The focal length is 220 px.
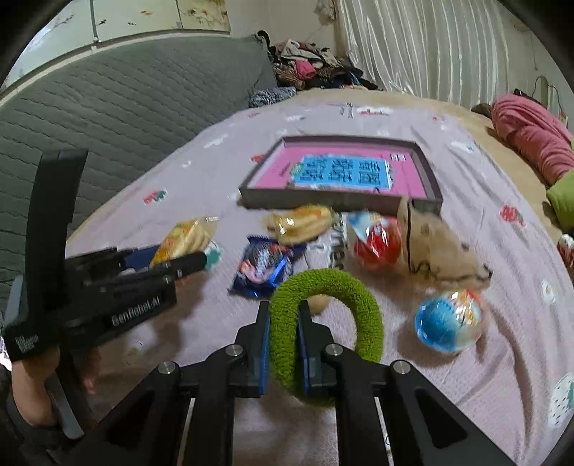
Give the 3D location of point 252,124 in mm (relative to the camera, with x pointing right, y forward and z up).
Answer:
(-110, 659, 430)

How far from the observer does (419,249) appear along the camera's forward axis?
148mm

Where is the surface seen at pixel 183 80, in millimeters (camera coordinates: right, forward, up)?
(-441, 670, 742)

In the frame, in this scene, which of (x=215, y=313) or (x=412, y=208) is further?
(x=215, y=313)

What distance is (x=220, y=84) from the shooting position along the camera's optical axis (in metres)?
0.870

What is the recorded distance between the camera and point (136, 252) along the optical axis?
0.549 feet

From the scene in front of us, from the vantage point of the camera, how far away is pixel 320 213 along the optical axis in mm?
254

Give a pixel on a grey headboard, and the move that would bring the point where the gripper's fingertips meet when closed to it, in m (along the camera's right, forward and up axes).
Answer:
(125, 107), offset (-0.542, 0.350, 0.523)

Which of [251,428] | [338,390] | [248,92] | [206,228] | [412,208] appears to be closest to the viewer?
[338,390]

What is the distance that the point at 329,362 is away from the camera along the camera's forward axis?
71mm

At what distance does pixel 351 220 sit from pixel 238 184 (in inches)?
10.18

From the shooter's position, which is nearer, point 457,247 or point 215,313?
point 457,247

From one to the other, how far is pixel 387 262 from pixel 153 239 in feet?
1.088

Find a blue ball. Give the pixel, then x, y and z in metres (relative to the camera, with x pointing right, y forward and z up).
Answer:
[448,321], at (0.113, 0.115, -0.048)

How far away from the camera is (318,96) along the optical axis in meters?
1.064

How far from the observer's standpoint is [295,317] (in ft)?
0.347

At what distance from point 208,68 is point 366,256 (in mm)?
1183

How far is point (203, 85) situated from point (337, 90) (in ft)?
3.027

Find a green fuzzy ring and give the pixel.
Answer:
(344, 297)

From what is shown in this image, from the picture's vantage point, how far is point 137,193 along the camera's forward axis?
448 millimetres
